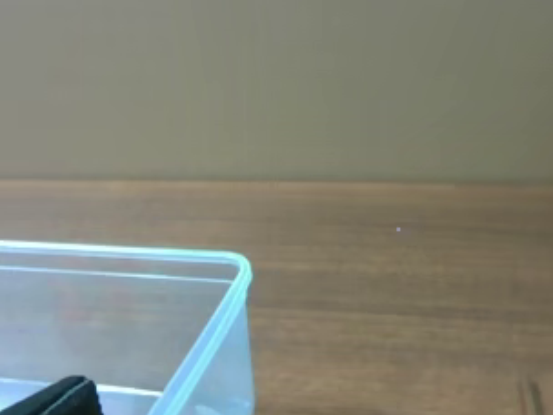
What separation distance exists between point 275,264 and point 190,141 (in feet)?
0.779

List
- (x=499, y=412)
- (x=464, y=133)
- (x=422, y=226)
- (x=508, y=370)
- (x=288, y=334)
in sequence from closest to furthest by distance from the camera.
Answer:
(x=499, y=412) → (x=508, y=370) → (x=288, y=334) → (x=422, y=226) → (x=464, y=133)

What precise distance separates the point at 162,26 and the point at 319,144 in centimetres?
20.1

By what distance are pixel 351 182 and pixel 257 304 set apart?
23.0cm

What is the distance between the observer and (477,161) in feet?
1.977

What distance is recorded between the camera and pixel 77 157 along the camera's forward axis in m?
0.742

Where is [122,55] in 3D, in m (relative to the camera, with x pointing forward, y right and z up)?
(0.665, -0.159, 0.162)

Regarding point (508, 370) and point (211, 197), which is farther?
point (211, 197)

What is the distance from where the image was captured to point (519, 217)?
52.7 cm

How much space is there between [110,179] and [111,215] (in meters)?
0.105

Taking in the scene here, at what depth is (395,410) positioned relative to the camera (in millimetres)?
342

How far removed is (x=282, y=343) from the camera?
415mm

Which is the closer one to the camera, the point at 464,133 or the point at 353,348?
the point at 353,348

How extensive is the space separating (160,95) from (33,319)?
343mm

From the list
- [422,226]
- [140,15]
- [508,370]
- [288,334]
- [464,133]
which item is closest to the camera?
[508,370]

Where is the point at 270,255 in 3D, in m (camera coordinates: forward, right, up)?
(0.527, -0.003, -0.042)

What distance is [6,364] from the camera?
41.4 centimetres

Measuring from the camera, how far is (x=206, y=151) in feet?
2.263

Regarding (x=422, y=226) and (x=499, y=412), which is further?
(x=422, y=226)

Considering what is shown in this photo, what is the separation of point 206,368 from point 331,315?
0.188 meters

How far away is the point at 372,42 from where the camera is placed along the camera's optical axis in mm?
581

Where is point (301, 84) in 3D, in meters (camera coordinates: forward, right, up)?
(0.622, 0.028, 0.129)

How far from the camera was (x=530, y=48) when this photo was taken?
0.536m
